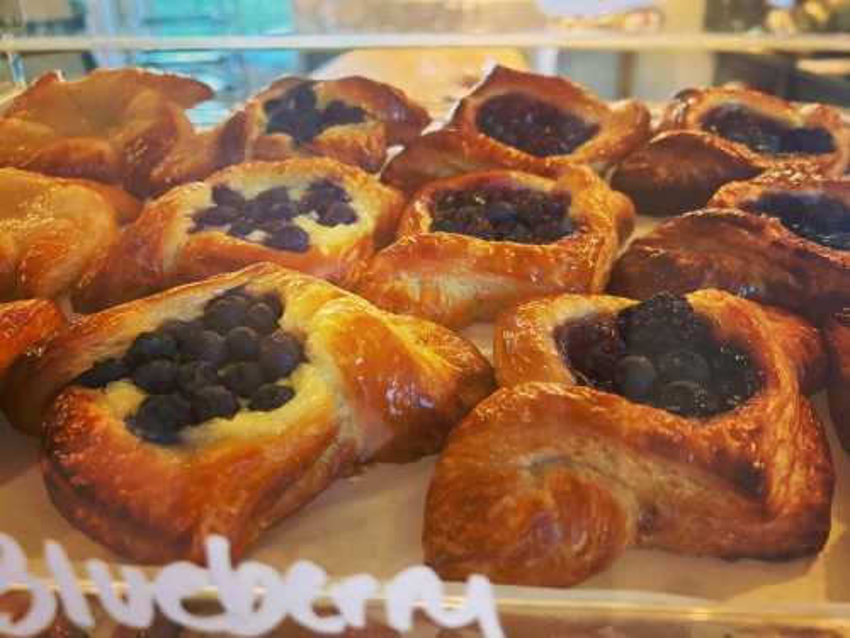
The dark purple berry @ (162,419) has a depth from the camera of 320 mm.
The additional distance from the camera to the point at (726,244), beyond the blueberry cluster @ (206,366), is 86 mm.
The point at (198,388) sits 319 mm from the camera.
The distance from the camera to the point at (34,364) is 354 mm.
